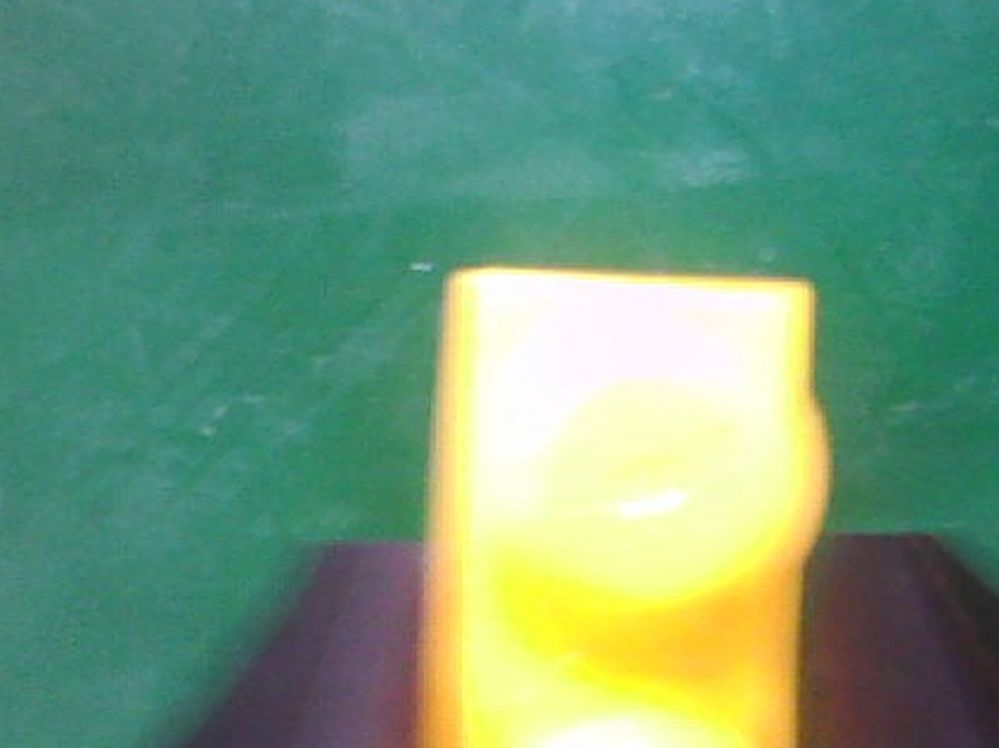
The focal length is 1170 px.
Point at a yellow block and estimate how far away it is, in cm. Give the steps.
Location: (633, 462)
Endpoints: (429, 592), (798, 605)
Span in the image = sqrt((798 - 429)^2 + (605 - 592)^2) = 369 px
True span: about 3.3 cm
Distance = focal length * true span / span in the image = 1170 * 3.3 / 369 = 10.5 cm
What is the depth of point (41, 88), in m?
0.151
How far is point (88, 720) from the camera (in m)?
0.146
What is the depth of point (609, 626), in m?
0.100
